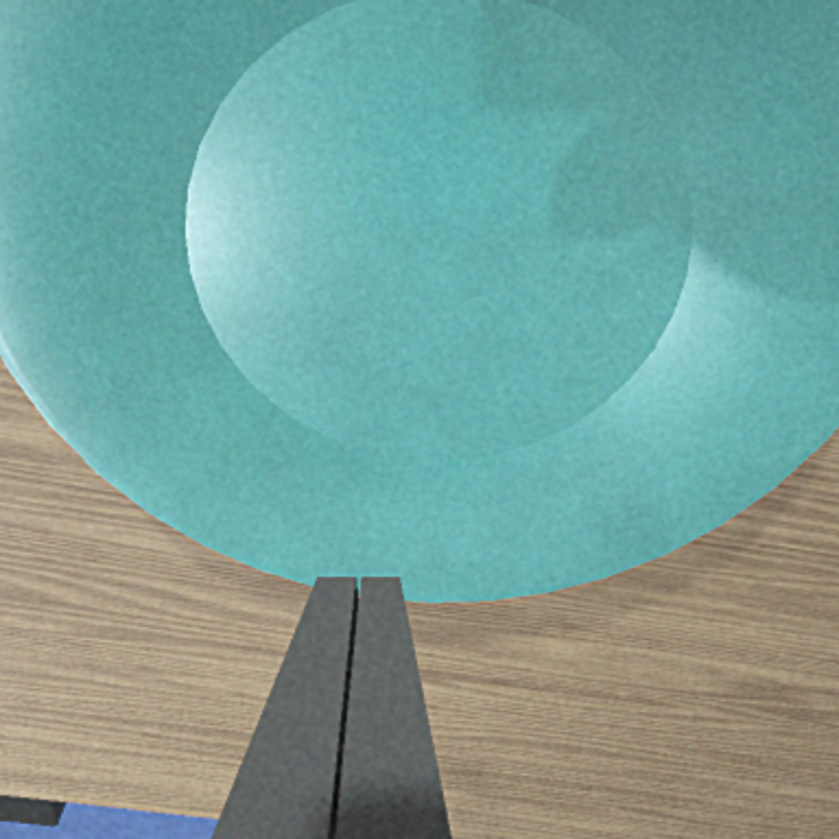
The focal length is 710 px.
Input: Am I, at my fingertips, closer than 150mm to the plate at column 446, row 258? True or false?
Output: true
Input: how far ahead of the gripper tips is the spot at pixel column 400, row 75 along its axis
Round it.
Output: roughly 8cm
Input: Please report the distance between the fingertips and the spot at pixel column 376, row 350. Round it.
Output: roughly 8cm
